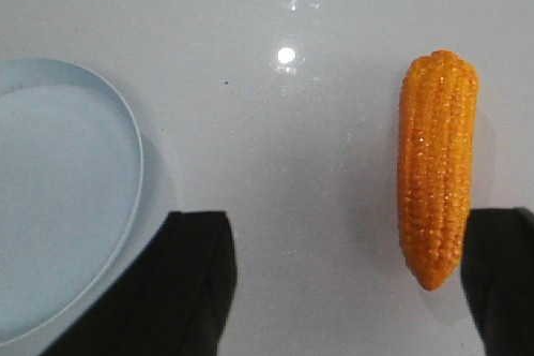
Query: If someone blew on the corn at pixel [440, 83] from the side facing away from the middle of the photo, which way would it drift in the image, right or left?
Result: left
Query: Turning the image 90 degrees clockwise, in which half would the corn at pixel [440, 83] land, top or bottom?
Result: bottom
